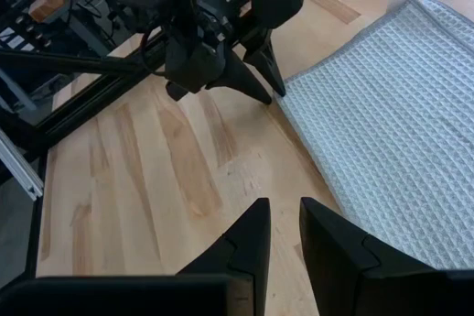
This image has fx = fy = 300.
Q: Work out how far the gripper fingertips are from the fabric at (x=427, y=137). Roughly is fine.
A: 207 millimeters
